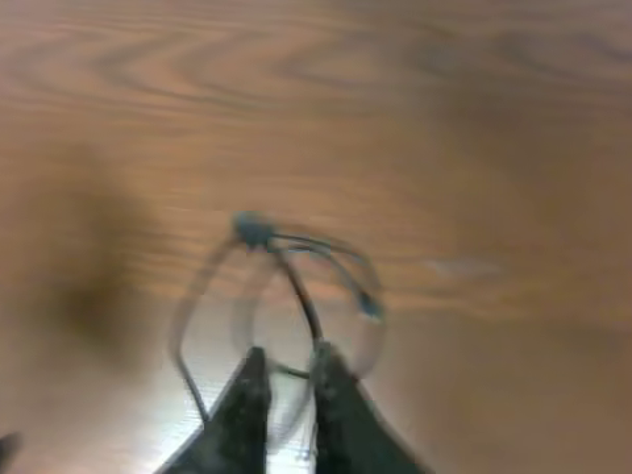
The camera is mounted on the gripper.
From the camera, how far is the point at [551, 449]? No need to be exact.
40 cm

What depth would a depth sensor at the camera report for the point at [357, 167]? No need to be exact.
44 cm

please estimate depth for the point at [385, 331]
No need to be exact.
42 cm

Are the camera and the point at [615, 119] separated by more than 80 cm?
No

